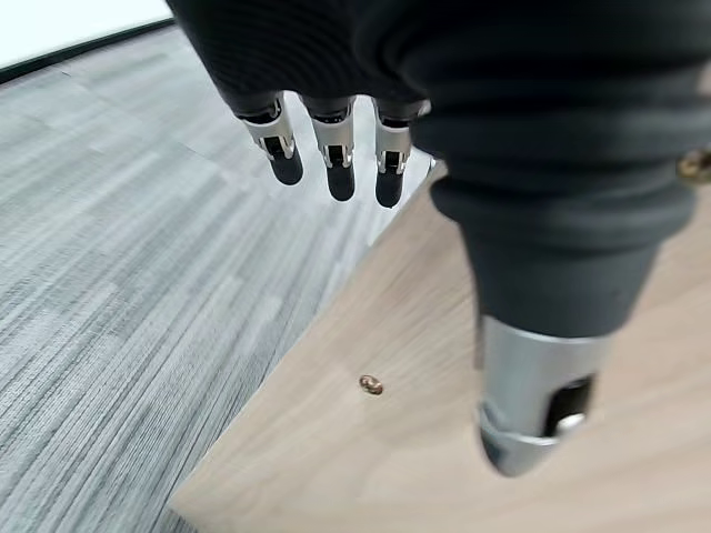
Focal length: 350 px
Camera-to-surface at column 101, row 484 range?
51.7 cm
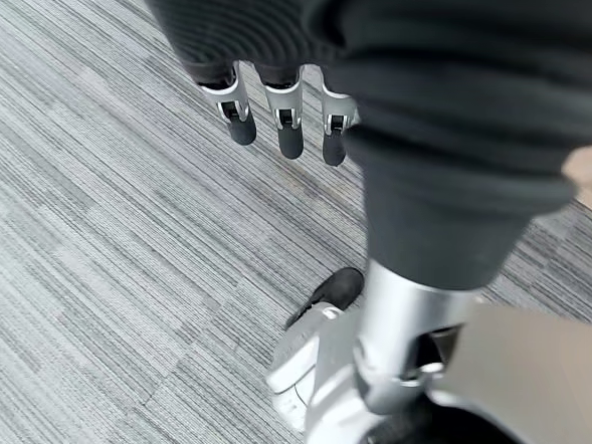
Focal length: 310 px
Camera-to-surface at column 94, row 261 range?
67.6 cm
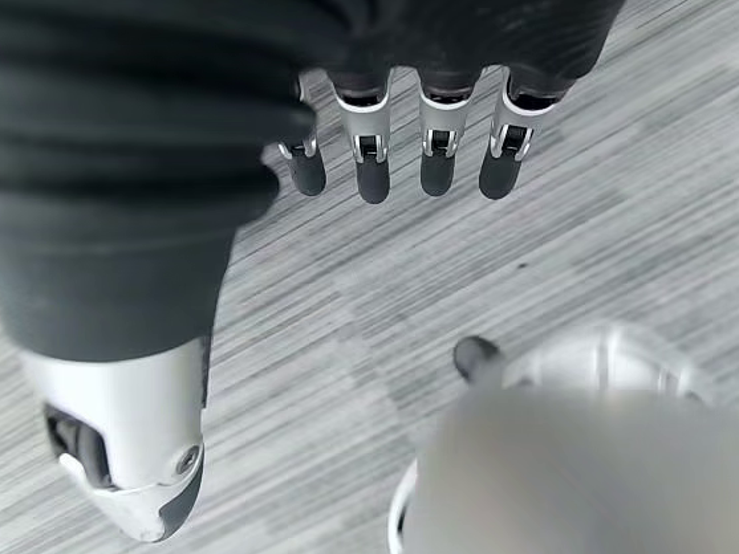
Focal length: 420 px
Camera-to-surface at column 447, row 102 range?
12.6 cm
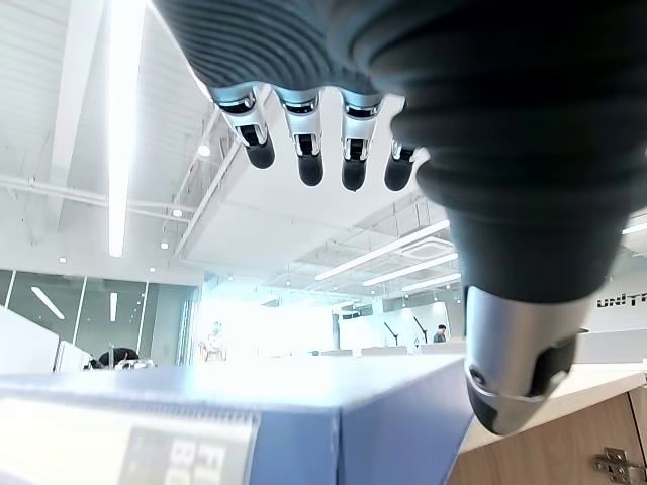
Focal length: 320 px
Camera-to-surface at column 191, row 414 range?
6.2 cm
